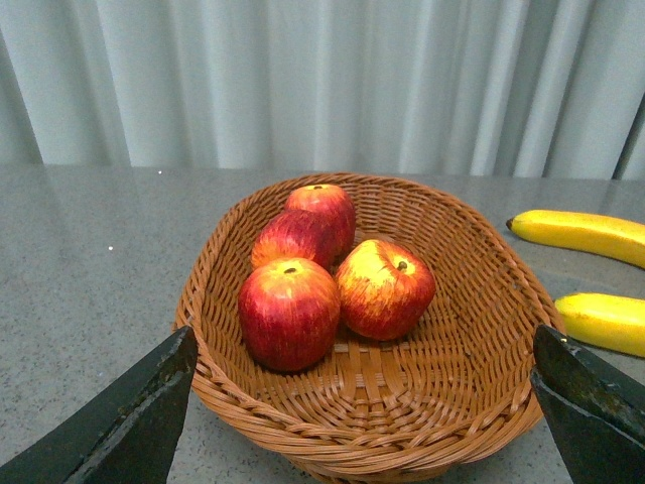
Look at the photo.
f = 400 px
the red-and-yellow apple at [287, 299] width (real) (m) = 0.06
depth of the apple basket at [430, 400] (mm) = 246
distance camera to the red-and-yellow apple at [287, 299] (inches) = 9
